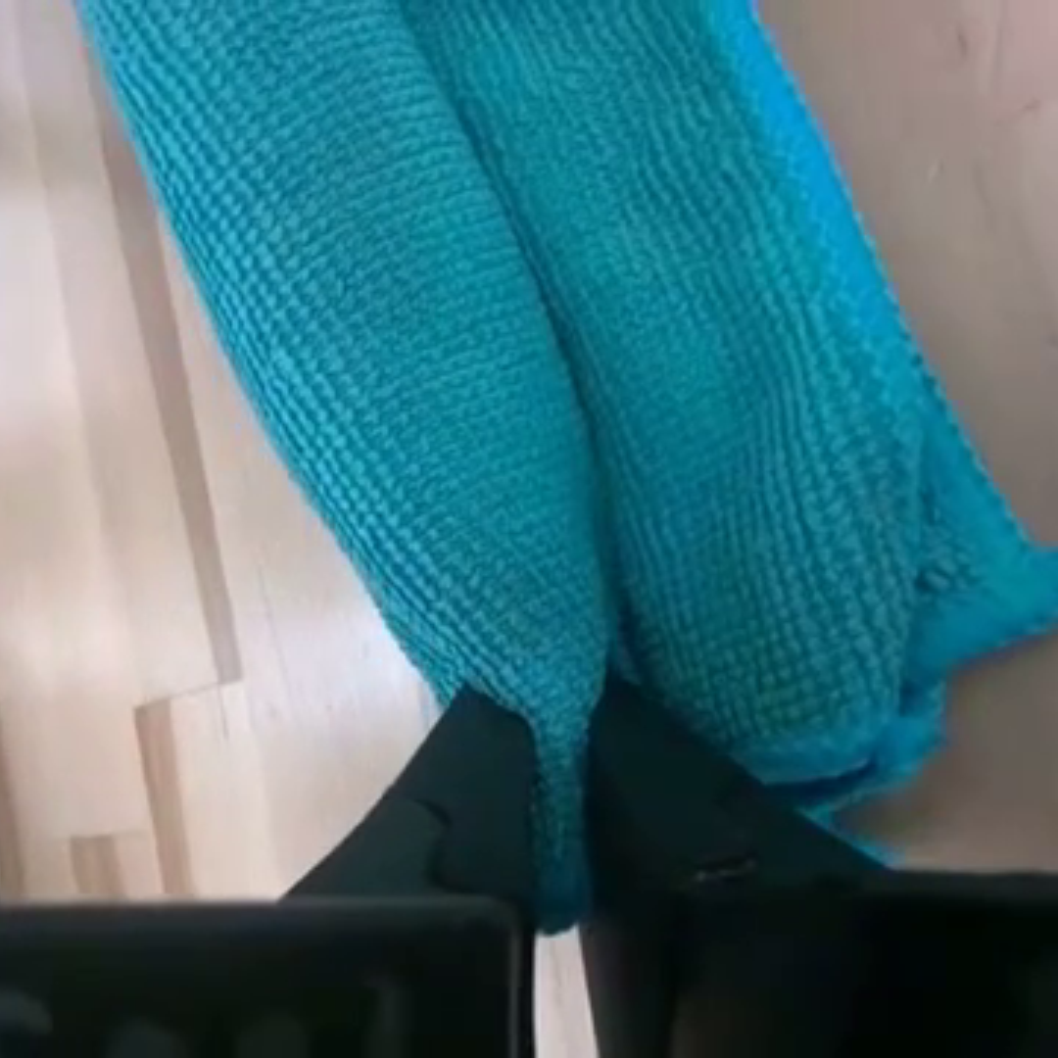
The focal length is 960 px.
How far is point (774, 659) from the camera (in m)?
0.10
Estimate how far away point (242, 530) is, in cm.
18.6
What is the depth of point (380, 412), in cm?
10.2
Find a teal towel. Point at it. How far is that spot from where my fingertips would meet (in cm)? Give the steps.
Where the fingertips would meet: at (525, 696), depth ≈ 10.9 cm
Teal towel: at (595, 395), depth ≈ 11.2 cm
Forward = object depth - fingertip depth = 11.2 - 10.9 = 0.3 cm
Right of the fingertips ≈ 0.9 cm
Down from the fingertips ≈ -3.5 cm
Straight-line distance = √(forward² + right² + down²) = √(0.3² + 0.9² + (-3.5)²) = 3.6 cm
